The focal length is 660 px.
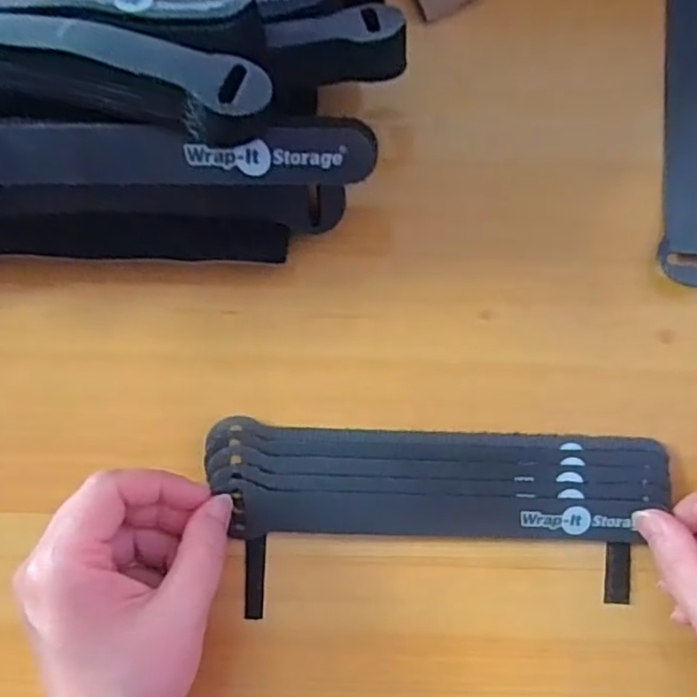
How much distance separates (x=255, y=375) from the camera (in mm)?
307

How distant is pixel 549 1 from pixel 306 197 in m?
0.153

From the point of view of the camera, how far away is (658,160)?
0.308 metres

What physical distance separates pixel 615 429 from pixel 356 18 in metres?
0.196

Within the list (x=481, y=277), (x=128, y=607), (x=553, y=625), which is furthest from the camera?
(x=481, y=277)

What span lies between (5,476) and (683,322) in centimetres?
31.6

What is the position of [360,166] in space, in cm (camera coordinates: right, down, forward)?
(0.7, -6.5, 27.7)

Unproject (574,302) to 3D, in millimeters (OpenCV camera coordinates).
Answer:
(102, -18, 297)

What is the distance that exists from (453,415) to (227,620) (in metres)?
0.137

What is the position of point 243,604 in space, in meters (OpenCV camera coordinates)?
(-0.047, 0.116, 0.285)

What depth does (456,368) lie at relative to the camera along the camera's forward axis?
296mm

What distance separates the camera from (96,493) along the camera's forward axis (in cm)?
25.1

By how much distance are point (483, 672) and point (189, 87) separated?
256 mm

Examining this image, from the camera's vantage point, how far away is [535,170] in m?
0.314

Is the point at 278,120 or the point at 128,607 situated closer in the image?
the point at 128,607

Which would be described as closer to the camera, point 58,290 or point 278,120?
point 278,120

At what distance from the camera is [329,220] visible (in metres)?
0.305

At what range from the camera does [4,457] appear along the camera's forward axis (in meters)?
0.318

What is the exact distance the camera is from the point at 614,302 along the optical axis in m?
0.295

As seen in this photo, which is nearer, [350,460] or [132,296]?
[350,460]

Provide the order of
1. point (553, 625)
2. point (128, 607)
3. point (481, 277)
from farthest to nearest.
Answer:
1. point (481, 277)
2. point (553, 625)
3. point (128, 607)

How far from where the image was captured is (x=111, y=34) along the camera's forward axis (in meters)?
0.268

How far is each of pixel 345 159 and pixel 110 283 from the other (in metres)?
0.126
